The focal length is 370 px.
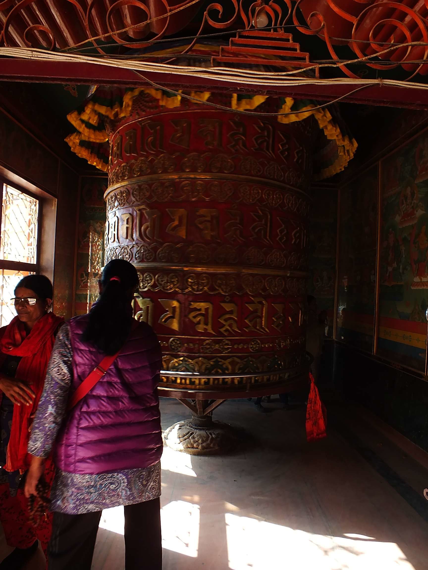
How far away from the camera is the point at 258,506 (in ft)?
8.27

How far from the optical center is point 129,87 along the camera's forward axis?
251 cm

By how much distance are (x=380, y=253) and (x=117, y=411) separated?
3756 mm

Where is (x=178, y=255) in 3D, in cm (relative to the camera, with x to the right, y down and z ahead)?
(-25, -21, 268)

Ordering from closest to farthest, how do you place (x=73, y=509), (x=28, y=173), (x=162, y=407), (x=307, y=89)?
(x=73, y=509), (x=307, y=89), (x=28, y=173), (x=162, y=407)

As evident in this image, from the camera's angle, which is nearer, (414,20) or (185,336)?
(414,20)

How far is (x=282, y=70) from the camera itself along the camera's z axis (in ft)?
7.92

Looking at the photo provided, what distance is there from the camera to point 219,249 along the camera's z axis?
2.66 m

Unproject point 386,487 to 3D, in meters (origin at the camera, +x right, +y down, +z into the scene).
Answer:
(1.30, 1.52, 2.80)

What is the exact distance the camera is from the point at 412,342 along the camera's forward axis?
354cm

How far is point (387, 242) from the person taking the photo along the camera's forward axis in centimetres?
414

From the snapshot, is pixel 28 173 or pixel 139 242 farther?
pixel 28 173

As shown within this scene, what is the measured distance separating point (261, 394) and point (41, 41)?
253 centimetres

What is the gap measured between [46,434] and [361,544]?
1920 mm

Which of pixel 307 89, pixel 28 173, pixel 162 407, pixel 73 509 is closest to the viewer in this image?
pixel 73 509

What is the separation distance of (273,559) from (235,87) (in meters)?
2.38

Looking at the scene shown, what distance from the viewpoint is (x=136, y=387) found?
1437 millimetres

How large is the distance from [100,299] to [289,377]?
78.0 inches

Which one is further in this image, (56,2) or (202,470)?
(202,470)

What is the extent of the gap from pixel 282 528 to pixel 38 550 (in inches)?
54.7

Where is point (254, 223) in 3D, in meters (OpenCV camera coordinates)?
(0.29, -0.45, 2.71)

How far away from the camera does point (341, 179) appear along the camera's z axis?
5.29 m

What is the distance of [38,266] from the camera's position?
4539 mm
